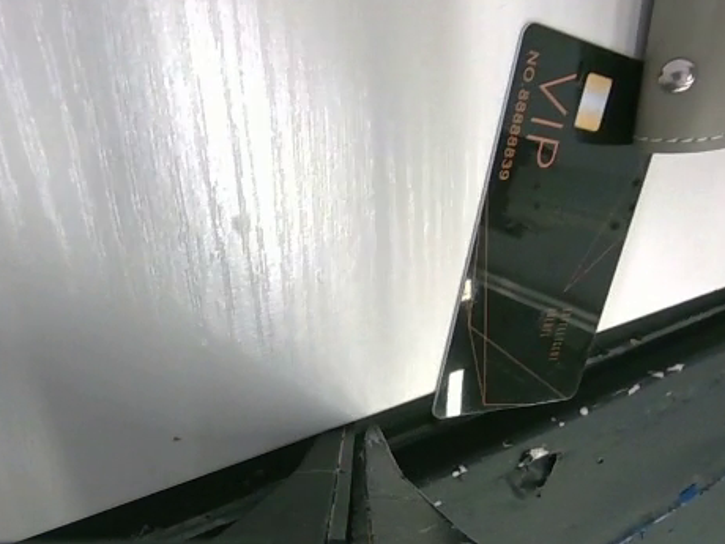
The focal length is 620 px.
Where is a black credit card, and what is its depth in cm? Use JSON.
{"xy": [568, 169], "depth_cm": 13.8}
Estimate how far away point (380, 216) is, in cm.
11.6
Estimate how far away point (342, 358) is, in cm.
12.5
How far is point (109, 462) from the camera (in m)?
0.106
